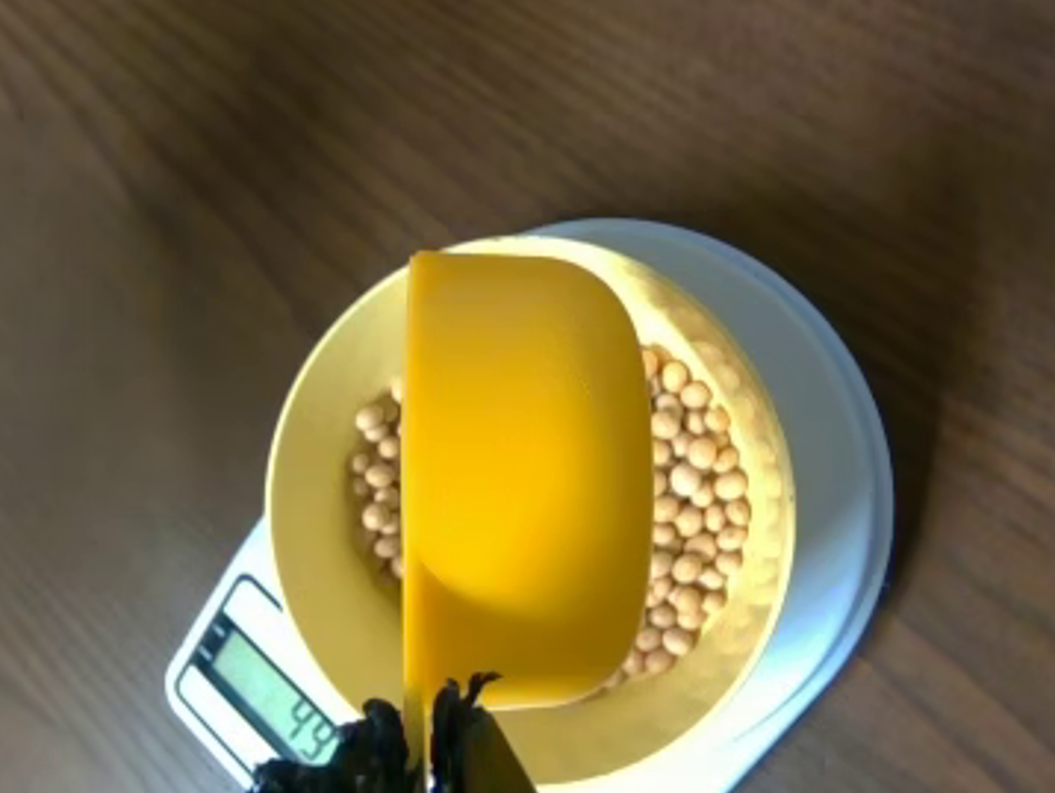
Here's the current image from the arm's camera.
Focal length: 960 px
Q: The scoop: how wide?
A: about 0.030 meters
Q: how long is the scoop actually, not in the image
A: about 0.056 meters
